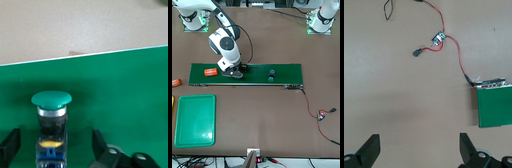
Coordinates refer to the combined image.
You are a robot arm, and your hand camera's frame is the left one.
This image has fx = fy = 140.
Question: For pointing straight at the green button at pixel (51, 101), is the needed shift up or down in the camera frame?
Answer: up

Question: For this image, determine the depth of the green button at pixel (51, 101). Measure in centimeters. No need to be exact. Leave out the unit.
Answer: 13

